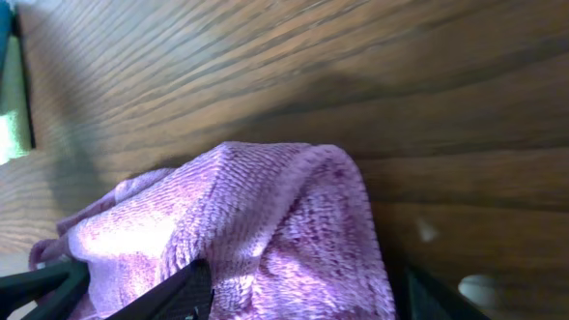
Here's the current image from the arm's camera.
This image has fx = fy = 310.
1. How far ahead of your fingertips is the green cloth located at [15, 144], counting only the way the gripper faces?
20.9 centimetres
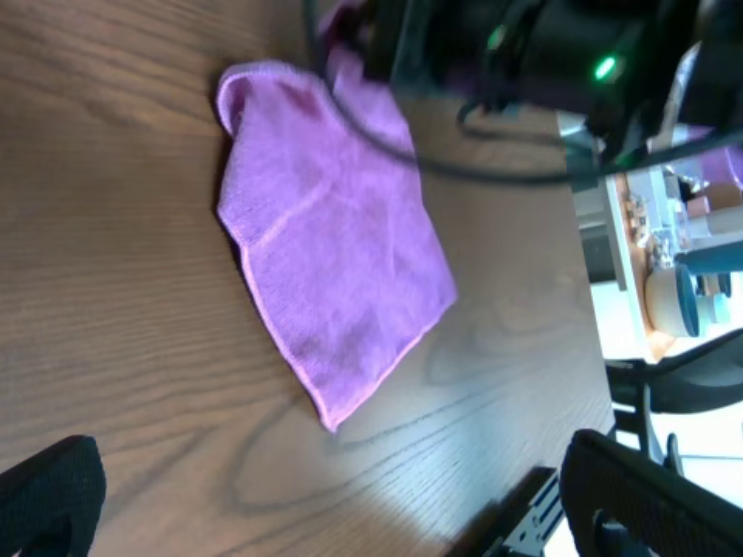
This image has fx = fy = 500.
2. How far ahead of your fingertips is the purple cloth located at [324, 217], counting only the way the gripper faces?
31.0 centimetres
